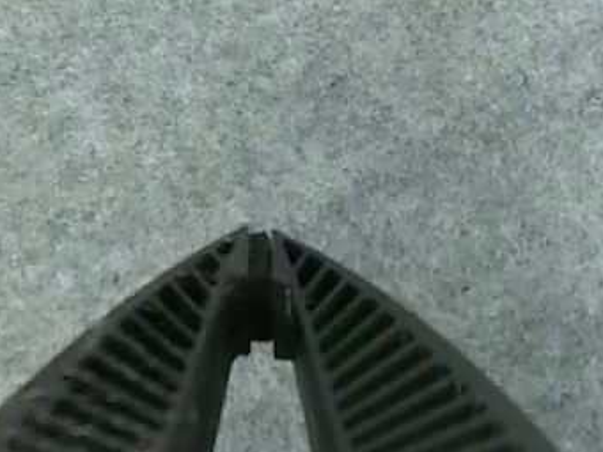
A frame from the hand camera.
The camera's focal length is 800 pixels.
[INFO] measured depth of point 265,319: 13 cm
[INFO] point-to-point distance point 304,178–point 401,18: 5 cm
[INFO] closer to viewer point 518,342 vs point 48,412: point 48,412
[INFO] camera-to-point 401,18 distance: 21 cm
[INFO] point 110,146 to point 518,342 dist: 11 cm
[INFO] distance from camera to point 110,146: 21 cm
